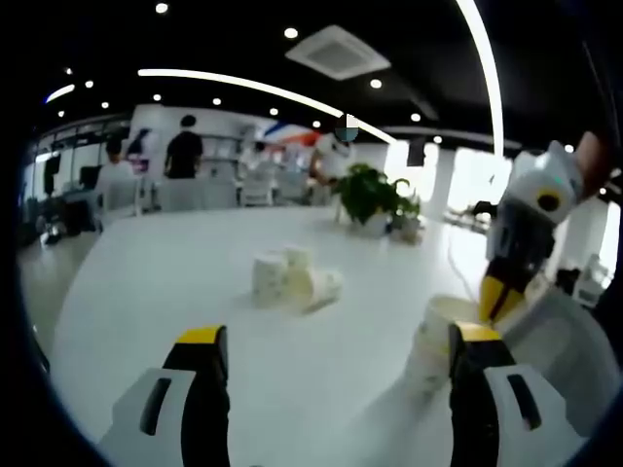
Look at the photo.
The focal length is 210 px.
The surface at (252, 124) is how far from the camera in meters?
4.35
depth from camera for the surface at (315, 104)
[meters]
3.39
In terms of distance from the camera, does the surface at (475, 249) exceed the surface at (302, 383)? Yes or no?
yes
Now determine: the surface at (345, 398) or the surface at (186, 124), which is farther from the camera?
surface at (186, 124)
Please tell me the depth of the surface at (343, 160) as seen from the camera. [meters]
1.65
How far is the surface at (315, 104) to the surface at (302, 383) in meters?
4.24
